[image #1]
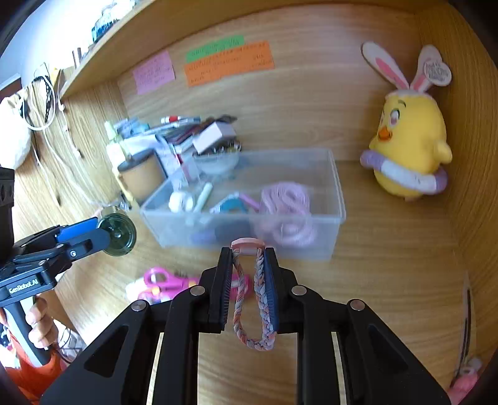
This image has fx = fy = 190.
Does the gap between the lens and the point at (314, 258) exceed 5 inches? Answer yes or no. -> Yes.
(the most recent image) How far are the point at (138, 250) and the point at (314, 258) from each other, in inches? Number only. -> 11.2
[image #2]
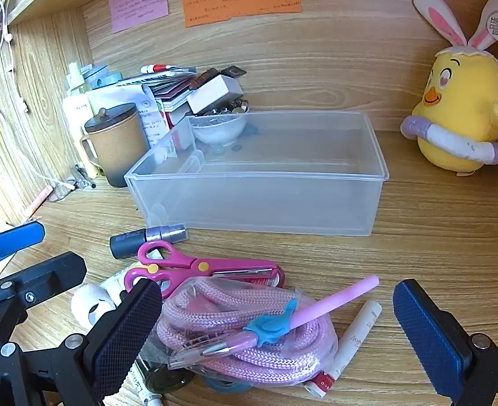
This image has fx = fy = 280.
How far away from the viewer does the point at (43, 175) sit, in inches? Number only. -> 17.5
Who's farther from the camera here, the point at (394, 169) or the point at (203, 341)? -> point at (394, 169)
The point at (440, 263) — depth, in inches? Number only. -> 8.2
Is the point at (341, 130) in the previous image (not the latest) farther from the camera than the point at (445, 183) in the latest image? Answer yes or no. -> Yes.
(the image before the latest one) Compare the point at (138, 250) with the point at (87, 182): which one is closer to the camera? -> point at (138, 250)
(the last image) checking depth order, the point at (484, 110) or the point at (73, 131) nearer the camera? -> point at (484, 110)
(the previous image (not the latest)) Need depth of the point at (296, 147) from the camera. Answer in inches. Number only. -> 15.9
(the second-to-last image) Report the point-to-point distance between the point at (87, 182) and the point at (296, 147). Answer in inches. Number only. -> 21.8
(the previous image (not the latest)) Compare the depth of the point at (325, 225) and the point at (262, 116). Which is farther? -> point at (262, 116)
